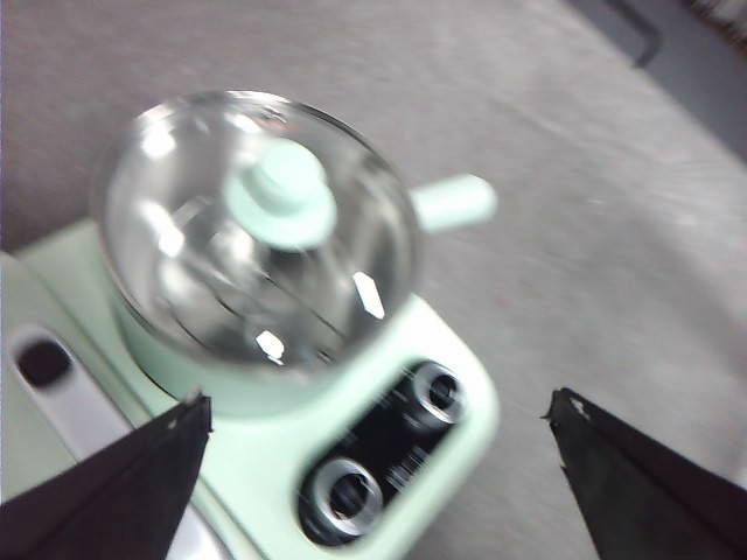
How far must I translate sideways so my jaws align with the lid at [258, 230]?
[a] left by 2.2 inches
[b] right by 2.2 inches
a
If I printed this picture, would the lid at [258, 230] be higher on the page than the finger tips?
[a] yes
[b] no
a
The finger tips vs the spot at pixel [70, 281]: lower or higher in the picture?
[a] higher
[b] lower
b
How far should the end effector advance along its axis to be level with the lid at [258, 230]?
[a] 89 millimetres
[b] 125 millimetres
b
